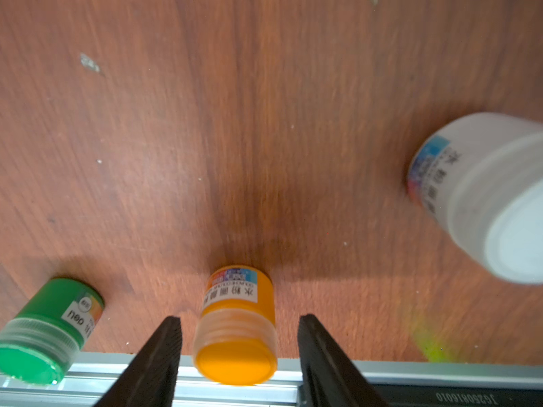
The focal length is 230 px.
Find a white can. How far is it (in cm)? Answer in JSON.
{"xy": [493, 175], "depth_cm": 5.3}
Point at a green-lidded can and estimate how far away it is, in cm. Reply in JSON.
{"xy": [34, 349], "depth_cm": 9.4}
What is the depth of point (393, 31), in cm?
6.1
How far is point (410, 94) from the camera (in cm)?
6.7
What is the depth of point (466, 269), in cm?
9.8
